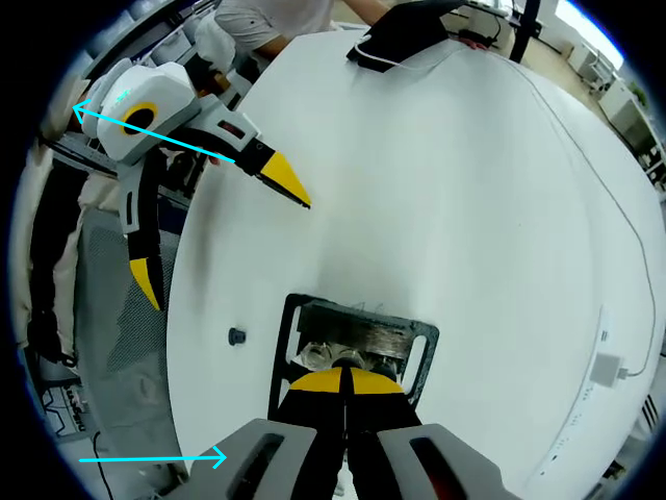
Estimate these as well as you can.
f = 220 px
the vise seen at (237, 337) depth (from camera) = 194 mm.
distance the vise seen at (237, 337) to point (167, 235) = 179 mm.
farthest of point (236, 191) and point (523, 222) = Point (236, 191).
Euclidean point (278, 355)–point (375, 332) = 104 mm.
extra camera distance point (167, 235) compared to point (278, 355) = 38 mm.
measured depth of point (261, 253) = 209 mm.
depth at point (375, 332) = 140 mm.
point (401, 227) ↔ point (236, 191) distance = 188 mm.
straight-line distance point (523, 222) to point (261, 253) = 269 mm.
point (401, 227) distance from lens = 189 mm.
